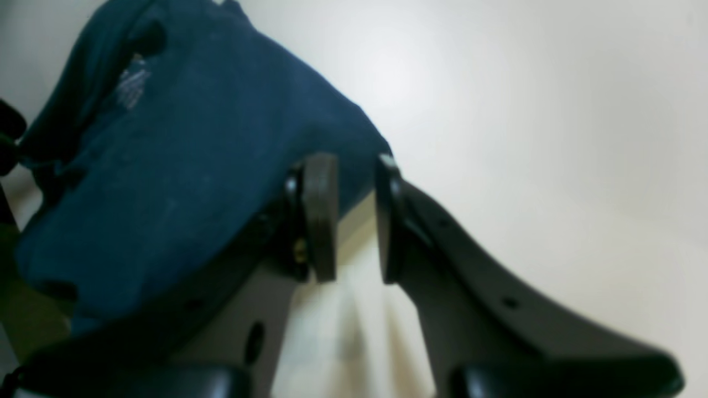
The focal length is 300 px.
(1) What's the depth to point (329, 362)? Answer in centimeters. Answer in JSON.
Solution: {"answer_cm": 18.2}
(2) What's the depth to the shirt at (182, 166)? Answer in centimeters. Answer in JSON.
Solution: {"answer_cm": 16.1}
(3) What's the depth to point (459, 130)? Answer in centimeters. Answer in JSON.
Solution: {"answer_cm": 20.1}
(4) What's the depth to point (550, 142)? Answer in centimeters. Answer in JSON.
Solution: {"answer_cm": 19.3}
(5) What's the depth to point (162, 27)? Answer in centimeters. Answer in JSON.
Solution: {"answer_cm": 18.0}
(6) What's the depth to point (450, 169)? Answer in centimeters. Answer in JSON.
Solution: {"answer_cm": 19.5}
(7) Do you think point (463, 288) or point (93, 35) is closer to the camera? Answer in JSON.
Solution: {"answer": "point (463, 288)"}
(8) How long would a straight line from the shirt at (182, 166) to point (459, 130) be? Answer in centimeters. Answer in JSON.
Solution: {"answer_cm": 16.8}
